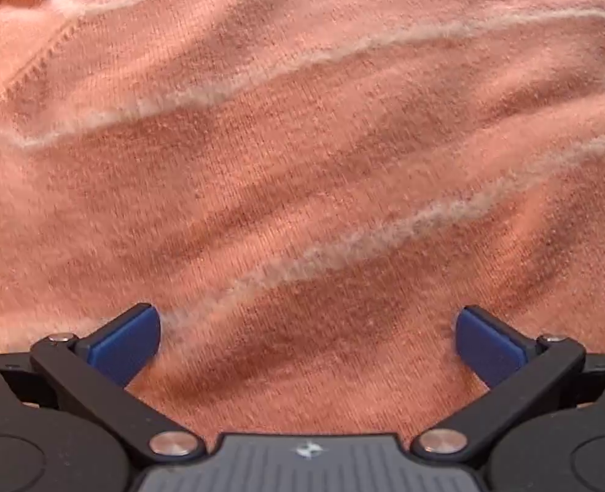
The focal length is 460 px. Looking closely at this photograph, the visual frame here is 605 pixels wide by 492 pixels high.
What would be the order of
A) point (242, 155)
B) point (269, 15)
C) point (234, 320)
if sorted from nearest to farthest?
point (234, 320) < point (242, 155) < point (269, 15)

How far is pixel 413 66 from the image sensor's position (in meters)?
0.196

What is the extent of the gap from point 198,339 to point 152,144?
83 millimetres

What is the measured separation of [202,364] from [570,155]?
17.7cm

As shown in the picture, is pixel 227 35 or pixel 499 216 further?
pixel 227 35

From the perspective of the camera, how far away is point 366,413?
0.468 feet

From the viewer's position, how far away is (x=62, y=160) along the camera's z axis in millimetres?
175

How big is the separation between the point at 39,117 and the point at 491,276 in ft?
0.677

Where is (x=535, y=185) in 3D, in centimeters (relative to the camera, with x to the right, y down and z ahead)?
(9.8, -2.3, 17.4)

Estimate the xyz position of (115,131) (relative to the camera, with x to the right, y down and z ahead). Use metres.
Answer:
(-0.081, -0.048, 0.181)

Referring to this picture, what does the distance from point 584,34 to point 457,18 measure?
8.7 centimetres

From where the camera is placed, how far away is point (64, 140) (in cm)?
17.9

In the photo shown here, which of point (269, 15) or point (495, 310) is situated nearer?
point (495, 310)

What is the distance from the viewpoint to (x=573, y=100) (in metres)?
0.193

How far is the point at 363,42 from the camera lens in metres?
0.201

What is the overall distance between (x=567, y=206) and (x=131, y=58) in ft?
0.694

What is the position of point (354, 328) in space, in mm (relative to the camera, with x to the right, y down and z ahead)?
(17, 28, 153)

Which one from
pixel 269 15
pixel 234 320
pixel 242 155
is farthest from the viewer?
pixel 269 15

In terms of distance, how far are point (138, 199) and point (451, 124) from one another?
133 millimetres

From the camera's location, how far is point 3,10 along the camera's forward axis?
226mm

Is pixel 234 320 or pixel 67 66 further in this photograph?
pixel 67 66

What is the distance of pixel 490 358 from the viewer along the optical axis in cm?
11.4

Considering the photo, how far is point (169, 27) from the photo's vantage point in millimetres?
207
